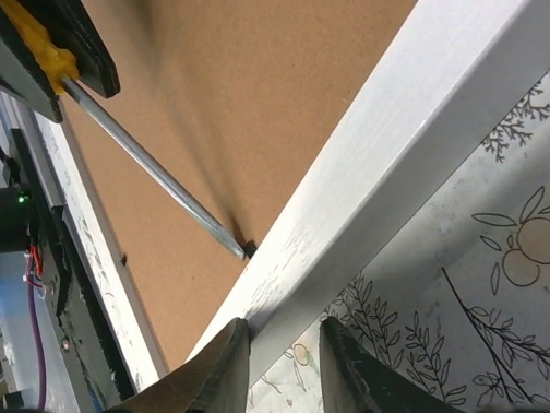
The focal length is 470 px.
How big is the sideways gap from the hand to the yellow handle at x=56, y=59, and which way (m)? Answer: 0.079 m to the left.
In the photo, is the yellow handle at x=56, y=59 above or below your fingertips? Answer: Above.
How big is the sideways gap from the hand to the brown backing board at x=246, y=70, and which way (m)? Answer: 0.011 m to the left.
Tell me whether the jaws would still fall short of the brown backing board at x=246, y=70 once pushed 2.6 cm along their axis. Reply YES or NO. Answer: YES.
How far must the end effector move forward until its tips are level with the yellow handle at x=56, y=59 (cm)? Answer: 7.7 cm.
